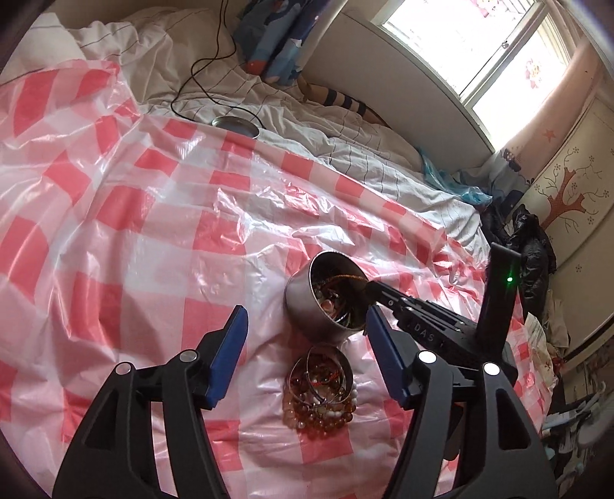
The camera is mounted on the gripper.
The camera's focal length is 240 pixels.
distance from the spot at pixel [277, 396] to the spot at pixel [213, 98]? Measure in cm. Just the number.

58

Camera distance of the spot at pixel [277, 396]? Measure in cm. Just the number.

18

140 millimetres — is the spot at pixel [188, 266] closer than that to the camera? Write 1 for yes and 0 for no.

0

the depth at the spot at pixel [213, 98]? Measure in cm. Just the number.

44

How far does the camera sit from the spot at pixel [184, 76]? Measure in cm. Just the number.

40

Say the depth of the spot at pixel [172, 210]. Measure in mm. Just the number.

226

